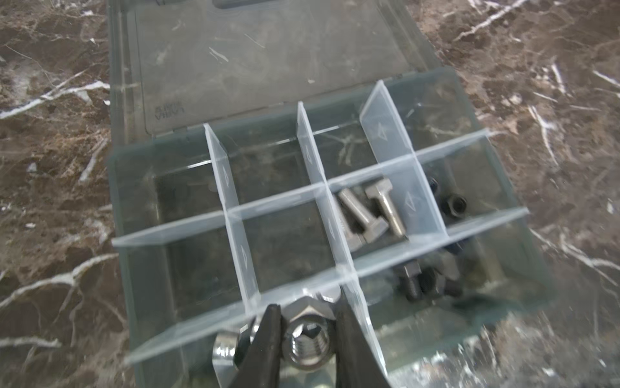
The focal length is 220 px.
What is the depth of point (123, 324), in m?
0.180
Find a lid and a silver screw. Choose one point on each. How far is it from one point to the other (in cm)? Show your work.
Lid: pixel (210, 59), depth ≈ 23.6 cm
Silver screw: pixel (377, 190), depth ≈ 19.7 cm
Difference across the image ≈ 21.5 cm
Depth difference = 23.6 - 19.7 = 3.9 cm
Straight-line distance = sqrt(difference across the image^2 + depth difference^2) = sqrt(21.5^2 + 3.9^2) = 21.9 cm
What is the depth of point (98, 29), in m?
0.233
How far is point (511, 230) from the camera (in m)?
0.183
